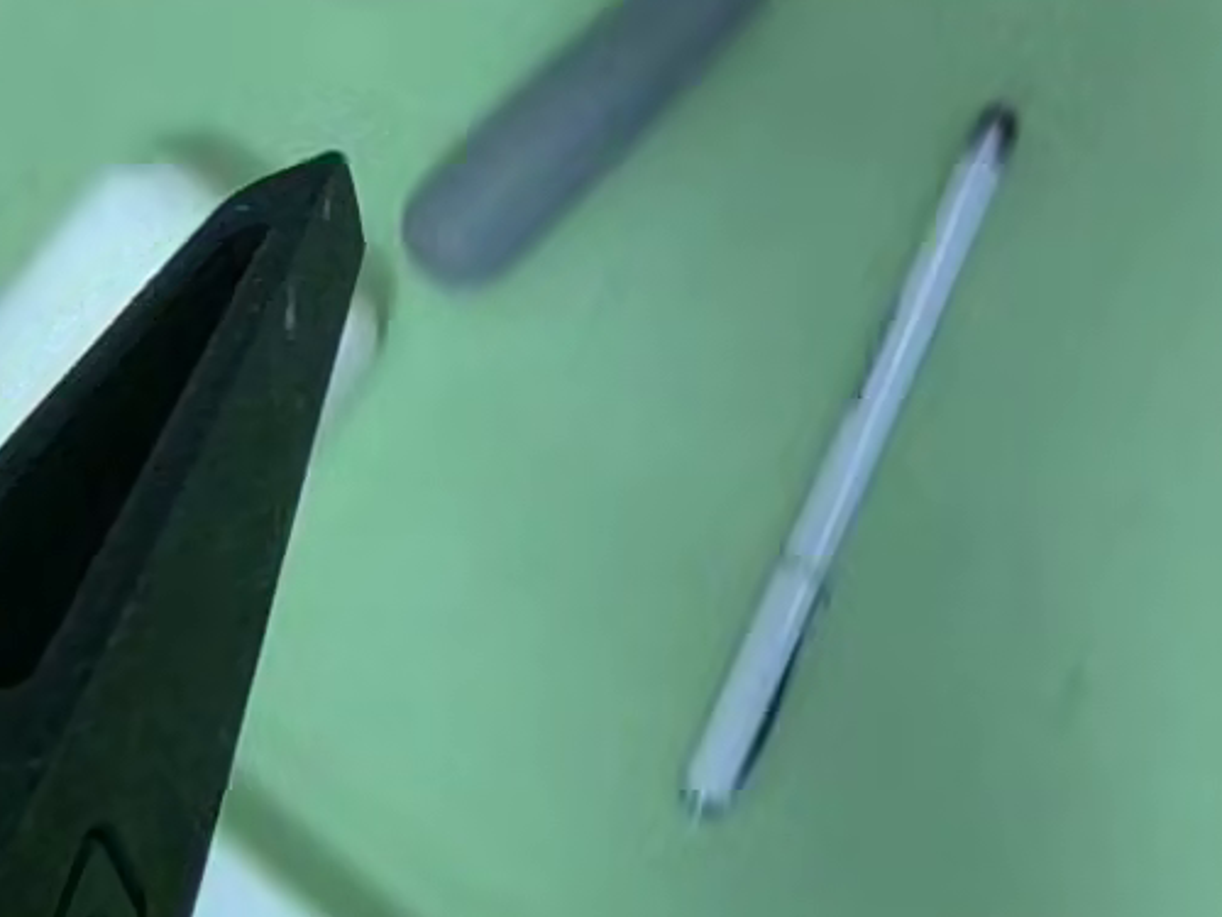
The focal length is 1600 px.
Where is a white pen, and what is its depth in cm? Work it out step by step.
Position in the image: (741, 717)
Endpoints: (699, 813), (1005, 107)
Size in the image = √((1005 - 699)² + (813 - 107)²) = 769 px
Real size ≈ 14.1 cm
Depth = focal length × real size / size in the image = 1600 × 14.1 / 769 = 29.3 cm
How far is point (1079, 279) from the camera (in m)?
0.295
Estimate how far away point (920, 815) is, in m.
0.285
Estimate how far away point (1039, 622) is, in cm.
28.7
